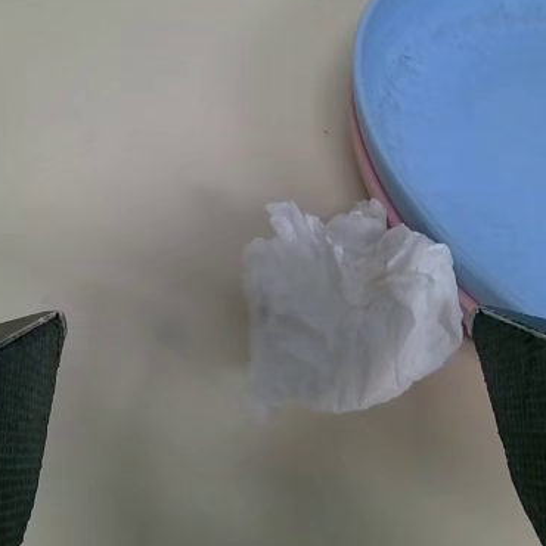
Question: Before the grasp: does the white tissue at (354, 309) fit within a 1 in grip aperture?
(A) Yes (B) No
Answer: B

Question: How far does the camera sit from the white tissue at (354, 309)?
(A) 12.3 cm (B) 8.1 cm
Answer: A

